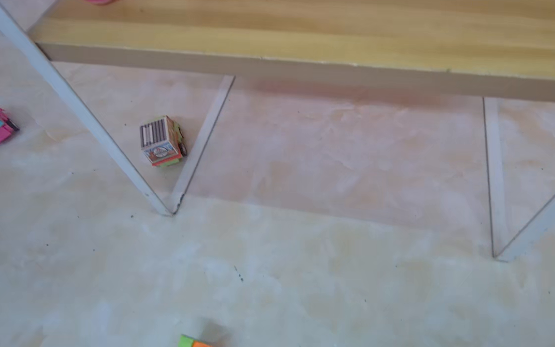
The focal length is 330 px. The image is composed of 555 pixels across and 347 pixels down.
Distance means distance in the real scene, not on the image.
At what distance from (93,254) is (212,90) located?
19.7cm

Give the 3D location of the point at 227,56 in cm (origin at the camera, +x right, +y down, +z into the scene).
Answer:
(-2.1, -4.9, 15.7)

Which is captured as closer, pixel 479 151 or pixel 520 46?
pixel 520 46

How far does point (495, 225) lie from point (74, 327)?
0.341 metres

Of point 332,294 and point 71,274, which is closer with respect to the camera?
point 332,294

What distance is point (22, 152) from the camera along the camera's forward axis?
0.390 metres

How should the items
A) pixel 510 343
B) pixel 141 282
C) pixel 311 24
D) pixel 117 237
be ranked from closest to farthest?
pixel 311 24 < pixel 510 343 < pixel 141 282 < pixel 117 237

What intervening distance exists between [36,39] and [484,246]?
12.35 inches

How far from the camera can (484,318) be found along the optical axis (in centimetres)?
21.8

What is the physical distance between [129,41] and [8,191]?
0.277 meters

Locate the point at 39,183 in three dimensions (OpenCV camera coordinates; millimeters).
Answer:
(-230, 11, 361)

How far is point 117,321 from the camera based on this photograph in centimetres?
26.9

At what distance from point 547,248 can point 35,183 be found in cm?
46.6

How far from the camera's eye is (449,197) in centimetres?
27.2

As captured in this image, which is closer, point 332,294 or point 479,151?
point 332,294

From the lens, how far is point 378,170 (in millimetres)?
299

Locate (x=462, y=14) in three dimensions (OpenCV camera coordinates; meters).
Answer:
(0.085, -0.068, 0.146)

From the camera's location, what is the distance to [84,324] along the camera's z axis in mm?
273

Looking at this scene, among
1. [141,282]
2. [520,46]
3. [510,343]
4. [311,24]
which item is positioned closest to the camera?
[520,46]

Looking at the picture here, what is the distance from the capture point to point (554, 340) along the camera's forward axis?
0.202m

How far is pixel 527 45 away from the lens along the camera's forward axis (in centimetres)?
12.8

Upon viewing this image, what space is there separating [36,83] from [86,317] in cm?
30.5

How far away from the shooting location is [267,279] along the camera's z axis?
0.869 feet
